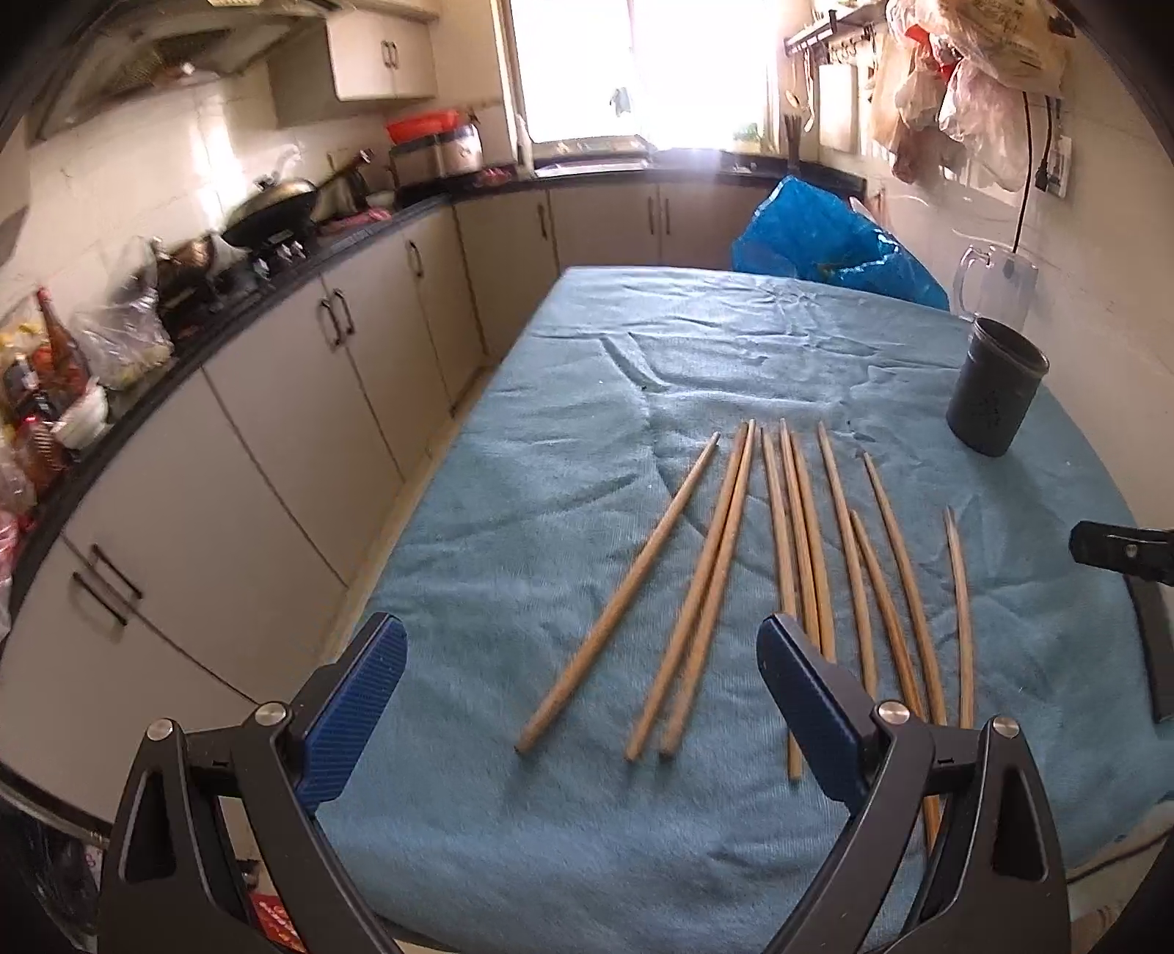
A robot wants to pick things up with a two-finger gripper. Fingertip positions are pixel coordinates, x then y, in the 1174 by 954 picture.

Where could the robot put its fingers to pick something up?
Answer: [[622, 552], [671, 572]]

